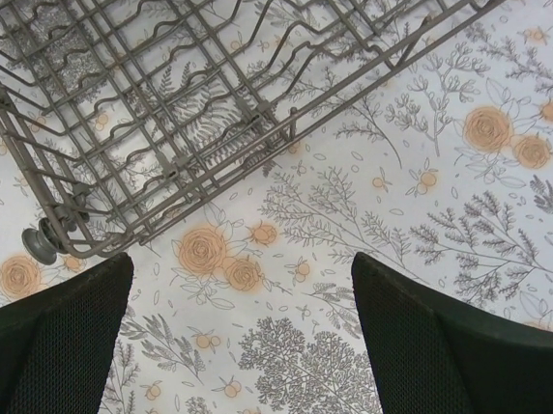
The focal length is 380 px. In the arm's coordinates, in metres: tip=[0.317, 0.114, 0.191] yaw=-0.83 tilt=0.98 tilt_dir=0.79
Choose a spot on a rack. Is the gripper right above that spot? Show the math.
Rack: pixel (57, 53)
Going straight down, the gripper lands at: (260, 256)
Offset right in the picture ≈ -0.191 m
Offset up in the picture ≈ 0.191 m
Picture right, in the arm's axes = (cos(yaw), sin(yaw)) = (cos(-0.83), sin(-0.83)) = (0.675, -0.738)
Picture up, in the arm's axes = (-sin(yaw), cos(yaw)) = (0.738, 0.675)
Move = offset right · picture right + offset up · picture up = -0.191 · (0.675, -0.738) + 0.191 · (0.738, 0.675) = (0.012, 0.270) m
New position = tip + move = (0.317, 0.114) + (0.012, 0.270) = (0.329, 0.384) m
Distance to move = √(0.012² + 0.270²) = 0.270 m
Lined up (within 0.02 m)? 0.270 ≥ 0.02, so no
